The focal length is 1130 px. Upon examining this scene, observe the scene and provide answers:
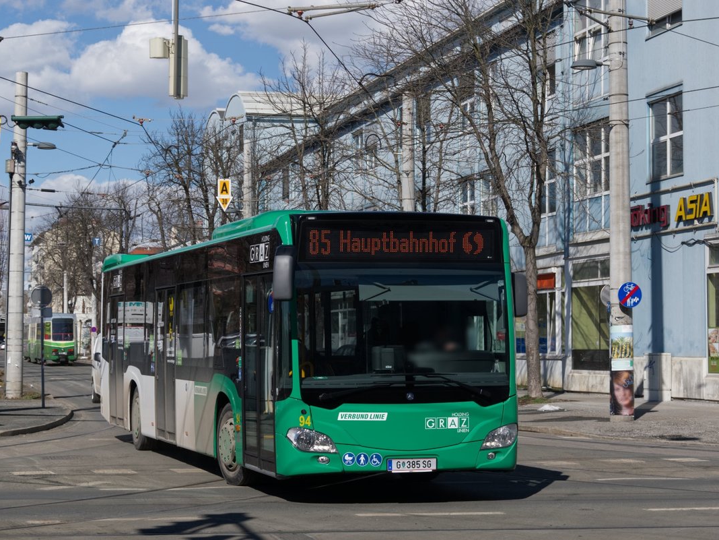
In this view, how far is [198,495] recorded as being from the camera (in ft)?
37.2

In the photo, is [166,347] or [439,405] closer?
[439,405]

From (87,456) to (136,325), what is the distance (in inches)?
79.0

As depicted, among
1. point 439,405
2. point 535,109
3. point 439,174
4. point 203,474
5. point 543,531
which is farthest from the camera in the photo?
point 439,174

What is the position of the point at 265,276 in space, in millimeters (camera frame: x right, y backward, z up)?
(-928, -11155, -60)

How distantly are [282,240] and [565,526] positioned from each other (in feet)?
12.1

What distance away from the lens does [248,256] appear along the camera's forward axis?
1165 centimetres

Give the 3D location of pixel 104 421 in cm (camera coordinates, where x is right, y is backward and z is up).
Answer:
(-539, -2376, -318)

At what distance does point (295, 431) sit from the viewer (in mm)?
10370

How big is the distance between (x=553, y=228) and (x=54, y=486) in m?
24.1

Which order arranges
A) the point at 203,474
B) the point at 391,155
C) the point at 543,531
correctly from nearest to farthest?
1. the point at 543,531
2. the point at 203,474
3. the point at 391,155

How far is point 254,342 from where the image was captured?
37.1 ft

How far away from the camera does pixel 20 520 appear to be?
31.5ft

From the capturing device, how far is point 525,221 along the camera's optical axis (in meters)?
35.5

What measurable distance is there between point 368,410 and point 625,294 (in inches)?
472

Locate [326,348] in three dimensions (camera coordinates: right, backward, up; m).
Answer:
(-0.30, -10.40, -0.72)

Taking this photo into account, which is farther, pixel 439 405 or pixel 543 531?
pixel 439 405

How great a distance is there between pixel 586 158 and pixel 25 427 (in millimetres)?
17165

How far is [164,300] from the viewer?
1498 cm

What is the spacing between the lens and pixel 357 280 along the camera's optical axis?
416 inches

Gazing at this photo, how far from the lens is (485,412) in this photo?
1071 centimetres

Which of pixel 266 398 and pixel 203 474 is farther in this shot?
pixel 203 474

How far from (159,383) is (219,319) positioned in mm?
3005
